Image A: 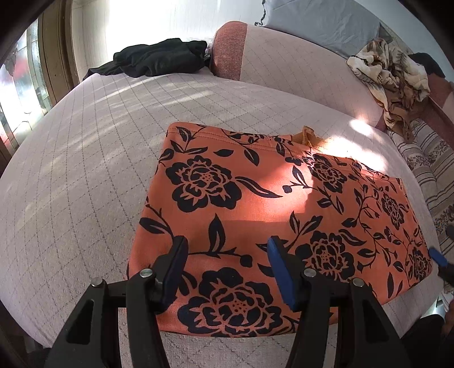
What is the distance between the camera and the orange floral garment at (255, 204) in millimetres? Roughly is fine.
175 mm

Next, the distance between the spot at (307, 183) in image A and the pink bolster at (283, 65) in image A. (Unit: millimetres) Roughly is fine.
484 mm

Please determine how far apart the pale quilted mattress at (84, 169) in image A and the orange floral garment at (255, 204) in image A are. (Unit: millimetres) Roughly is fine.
240 mm

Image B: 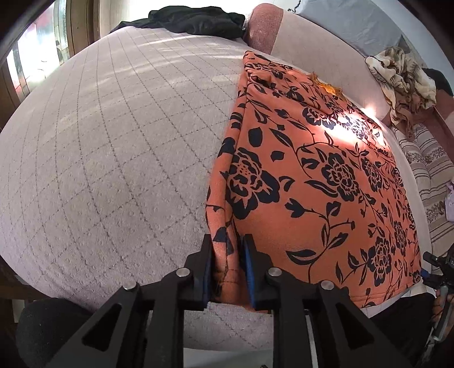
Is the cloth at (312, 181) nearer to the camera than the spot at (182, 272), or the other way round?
the spot at (182, 272)

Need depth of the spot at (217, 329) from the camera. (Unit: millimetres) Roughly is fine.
102 mm

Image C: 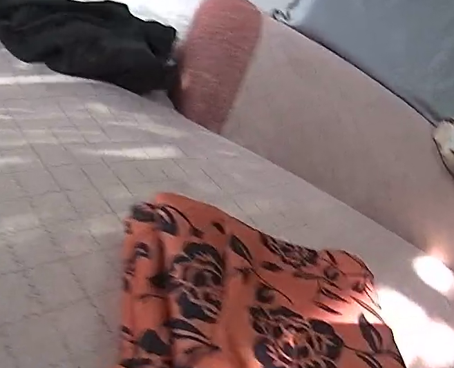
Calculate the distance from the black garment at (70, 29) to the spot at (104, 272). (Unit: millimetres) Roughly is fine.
405 mm

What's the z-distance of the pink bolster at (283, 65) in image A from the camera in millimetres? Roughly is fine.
441 mm

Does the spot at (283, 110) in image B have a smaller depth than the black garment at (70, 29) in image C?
yes

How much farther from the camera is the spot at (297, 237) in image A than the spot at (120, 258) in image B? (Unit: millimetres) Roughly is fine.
60 mm

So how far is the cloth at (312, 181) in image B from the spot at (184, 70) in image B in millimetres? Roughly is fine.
240 mm

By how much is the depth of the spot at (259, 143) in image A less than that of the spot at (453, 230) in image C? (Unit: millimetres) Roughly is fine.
584 mm

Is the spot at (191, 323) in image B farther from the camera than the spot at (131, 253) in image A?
no

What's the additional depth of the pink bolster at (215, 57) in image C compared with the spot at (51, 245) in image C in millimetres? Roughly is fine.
400 mm

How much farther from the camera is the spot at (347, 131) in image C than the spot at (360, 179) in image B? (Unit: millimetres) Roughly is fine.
528 mm

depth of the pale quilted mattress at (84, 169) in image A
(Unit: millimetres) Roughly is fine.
193 mm

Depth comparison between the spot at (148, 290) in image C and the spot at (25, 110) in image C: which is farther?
the spot at (25, 110) in image C

